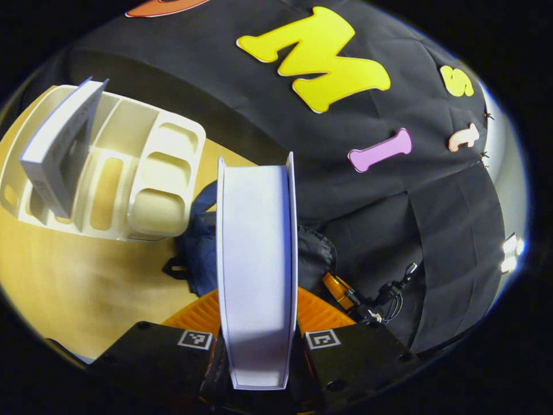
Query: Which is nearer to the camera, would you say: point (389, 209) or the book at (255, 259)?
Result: the book at (255, 259)
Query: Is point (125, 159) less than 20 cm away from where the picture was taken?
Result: no
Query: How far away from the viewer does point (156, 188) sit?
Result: 21.1 cm
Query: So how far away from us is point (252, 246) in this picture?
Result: 9.5 cm
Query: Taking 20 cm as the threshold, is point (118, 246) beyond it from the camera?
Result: yes
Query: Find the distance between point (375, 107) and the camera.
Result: 41.8 cm
